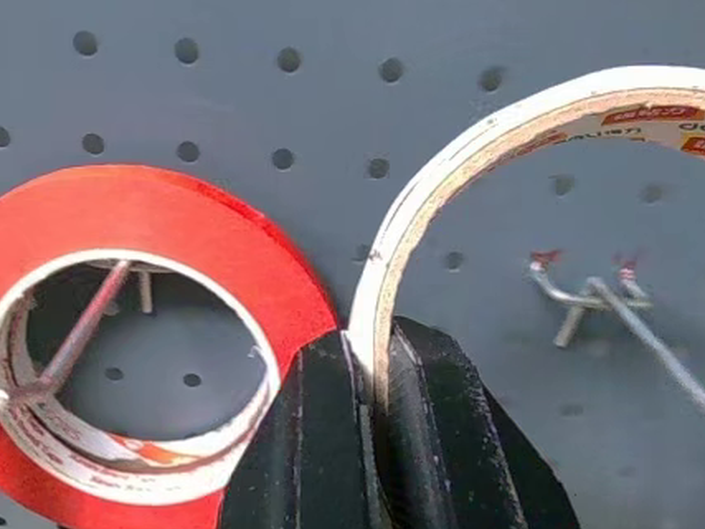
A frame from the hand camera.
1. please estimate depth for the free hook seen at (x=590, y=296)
~0.195 metres.
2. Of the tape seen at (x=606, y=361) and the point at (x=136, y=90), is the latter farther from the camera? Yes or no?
No.
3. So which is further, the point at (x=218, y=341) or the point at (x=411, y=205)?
The point at (x=218, y=341).
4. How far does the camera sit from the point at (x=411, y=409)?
~0.075 metres.
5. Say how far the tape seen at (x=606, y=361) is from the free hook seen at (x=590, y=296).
~0.024 metres.
